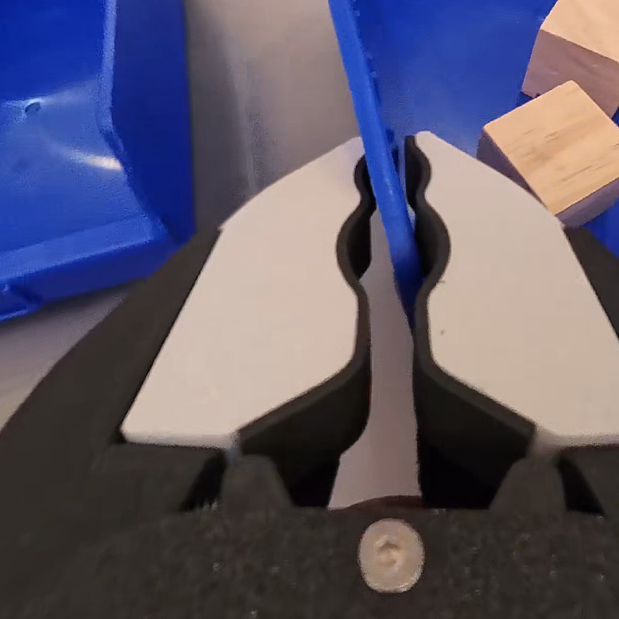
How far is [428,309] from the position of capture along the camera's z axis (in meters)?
0.08

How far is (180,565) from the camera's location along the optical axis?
2.28 inches

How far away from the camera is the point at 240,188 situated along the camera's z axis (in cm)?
28.5

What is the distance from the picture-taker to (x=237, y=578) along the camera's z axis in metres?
0.06

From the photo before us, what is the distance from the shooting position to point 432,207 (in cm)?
9.5

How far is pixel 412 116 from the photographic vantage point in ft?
0.69

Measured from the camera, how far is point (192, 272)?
0.297 feet

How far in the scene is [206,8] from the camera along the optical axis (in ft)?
1.14

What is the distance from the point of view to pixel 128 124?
19.7 centimetres
